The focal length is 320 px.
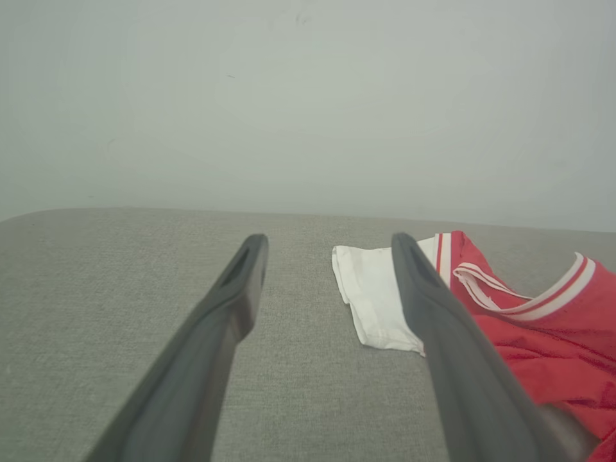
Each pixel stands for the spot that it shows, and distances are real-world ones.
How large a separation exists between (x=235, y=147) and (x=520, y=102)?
0.52 m

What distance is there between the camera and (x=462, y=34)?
18.37 inches

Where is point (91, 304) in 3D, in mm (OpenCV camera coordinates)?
(-180, 61, 276)

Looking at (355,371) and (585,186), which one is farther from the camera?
(585,186)

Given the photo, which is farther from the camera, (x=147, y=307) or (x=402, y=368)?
(x=147, y=307)

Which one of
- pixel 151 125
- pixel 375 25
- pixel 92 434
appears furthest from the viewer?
pixel 151 125

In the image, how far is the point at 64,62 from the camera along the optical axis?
494mm

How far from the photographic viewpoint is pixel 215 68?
0.50 m

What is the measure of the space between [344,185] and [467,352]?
54.9cm

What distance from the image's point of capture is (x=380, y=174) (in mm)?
585

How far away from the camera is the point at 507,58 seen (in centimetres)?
48.2

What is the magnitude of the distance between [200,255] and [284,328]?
137 mm

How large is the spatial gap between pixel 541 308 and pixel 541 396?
6.5 centimetres

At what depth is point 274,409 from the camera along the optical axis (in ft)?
0.67

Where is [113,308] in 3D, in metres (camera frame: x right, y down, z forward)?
(-0.160, 0.064, 0.272)

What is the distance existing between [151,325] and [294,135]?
15.38 inches

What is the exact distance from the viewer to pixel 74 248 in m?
0.35

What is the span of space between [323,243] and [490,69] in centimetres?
42.9

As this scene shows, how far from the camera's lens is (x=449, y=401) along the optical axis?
0.197ft

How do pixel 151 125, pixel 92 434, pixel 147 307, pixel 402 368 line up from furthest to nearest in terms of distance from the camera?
pixel 151 125 > pixel 147 307 > pixel 402 368 > pixel 92 434

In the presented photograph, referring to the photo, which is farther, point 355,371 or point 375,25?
point 375,25

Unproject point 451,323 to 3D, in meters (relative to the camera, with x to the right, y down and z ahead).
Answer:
(0.032, 0.021, 0.067)

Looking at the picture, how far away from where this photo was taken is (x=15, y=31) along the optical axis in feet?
1.54
